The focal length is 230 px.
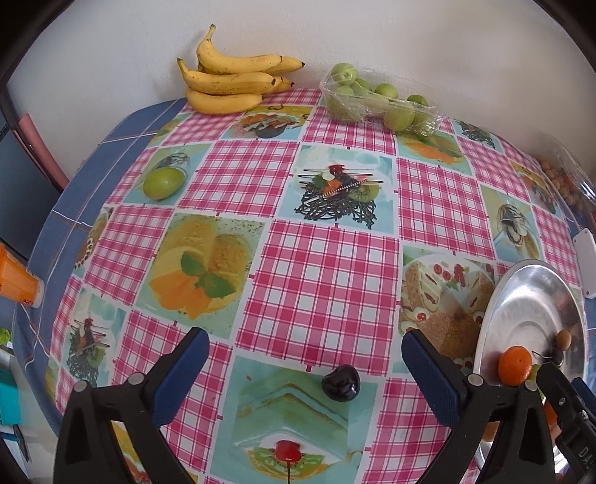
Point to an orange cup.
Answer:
(16,279)

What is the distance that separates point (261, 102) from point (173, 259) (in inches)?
11.40

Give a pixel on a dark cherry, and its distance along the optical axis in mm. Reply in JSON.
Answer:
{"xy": [340, 382], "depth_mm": 130}

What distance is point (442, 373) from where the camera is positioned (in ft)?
0.211

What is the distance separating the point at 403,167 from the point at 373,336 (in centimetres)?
19.9

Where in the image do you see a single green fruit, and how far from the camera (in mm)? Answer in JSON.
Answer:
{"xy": [163, 182], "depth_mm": 233}

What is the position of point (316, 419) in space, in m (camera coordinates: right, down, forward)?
(0.013, 0.127, 0.131)

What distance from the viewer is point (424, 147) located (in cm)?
26.9

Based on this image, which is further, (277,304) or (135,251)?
(135,251)

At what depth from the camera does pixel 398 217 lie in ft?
0.706

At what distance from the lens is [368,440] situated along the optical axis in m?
0.118

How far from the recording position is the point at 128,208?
25.3 centimetres

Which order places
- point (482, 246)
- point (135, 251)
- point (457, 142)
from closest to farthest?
point (482, 246) < point (135, 251) < point (457, 142)

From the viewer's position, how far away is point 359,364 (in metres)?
0.151

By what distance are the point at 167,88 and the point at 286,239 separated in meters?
0.535

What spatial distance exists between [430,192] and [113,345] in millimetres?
379

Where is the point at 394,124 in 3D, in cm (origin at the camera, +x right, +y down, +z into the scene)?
(13.1, -16.7, 27.4)

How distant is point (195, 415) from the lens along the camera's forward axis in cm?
13.3

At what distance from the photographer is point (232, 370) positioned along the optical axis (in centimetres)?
15.3

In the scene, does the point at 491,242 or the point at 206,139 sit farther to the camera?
the point at 206,139
